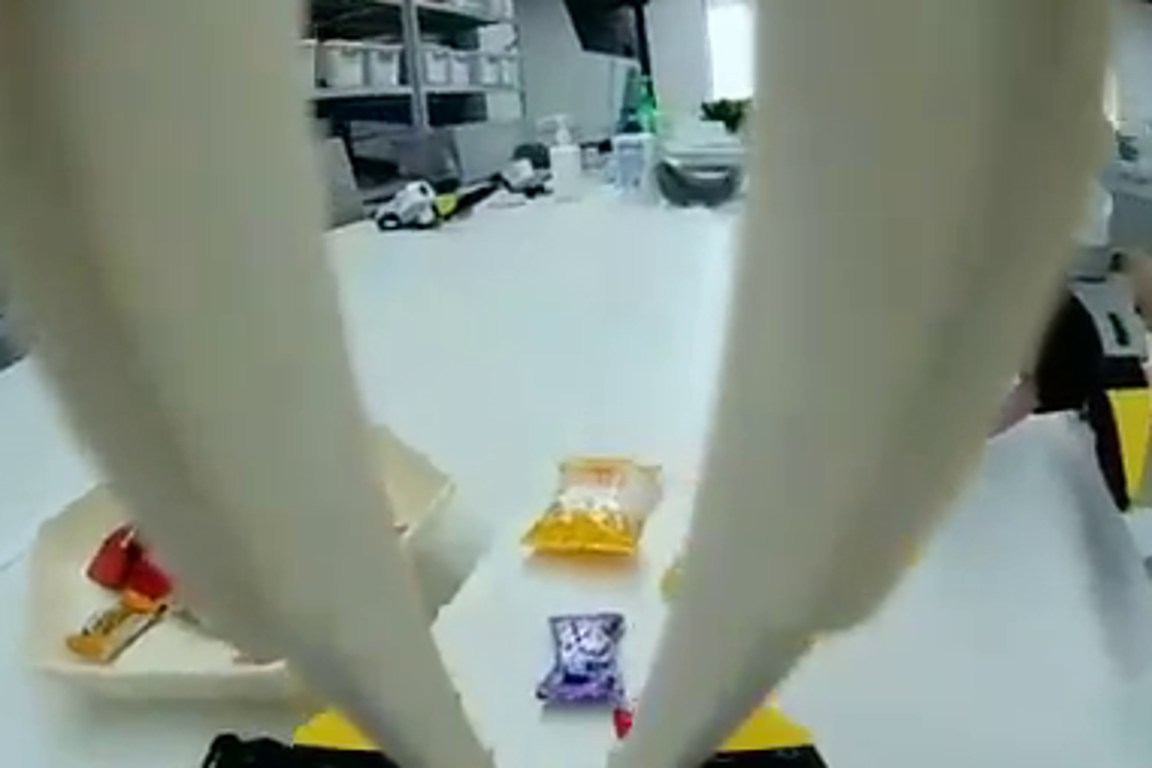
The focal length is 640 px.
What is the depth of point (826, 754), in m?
0.16
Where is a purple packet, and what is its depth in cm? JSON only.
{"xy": [579, 657], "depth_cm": 19.8}
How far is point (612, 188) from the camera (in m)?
1.43
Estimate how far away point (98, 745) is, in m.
0.17
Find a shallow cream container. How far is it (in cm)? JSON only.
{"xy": [68, 594], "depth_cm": 22.4}
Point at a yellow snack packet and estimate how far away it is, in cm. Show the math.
Location: (594, 506)
Endpoints: (553, 493), (642, 530)
Apparent size = sqrt((642 - 553)^2 + (530 - 493)^2) = 96 px
Physical size: about 4.1 cm
Depth = focal length * physical size / apparent size = 640 * 4.1 / 96 = 27.3 cm
